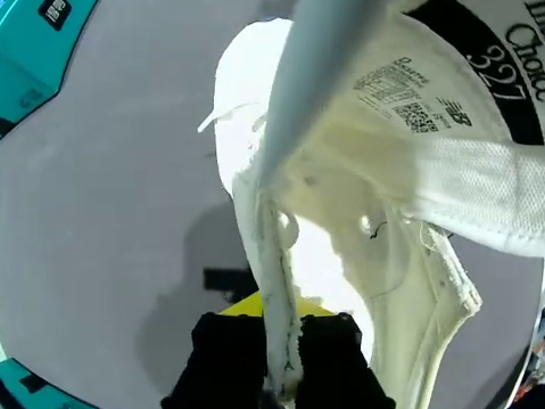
Query: Which one is closer to the lens, the spot at 484,270 or the spot at 176,18, in this image?
Result: the spot at 484,270
Query: How far is the spot at 99,311 from where the picture was taken, in cm?
Result: around 16.9 cm
Query: How long would a straight line from the spot at 209,244 to the spot at 175,48 be, in cm?
Result: around 18.8 cm
Query: Along the viewing direction, how far away is the spot at 179,311, in cm?
Result: around 16.8 cm
Query: Guess how far the spot at 175,48 is from the lens. Use cm.
Result: around 18.5 cm
Query: Camera distance of the spot at 146,84, in cm?
Result: around 18.3 cm
Query: Find out if the spot at 209,244 is farther than 8 cm from the camera
True or false?
Result: true
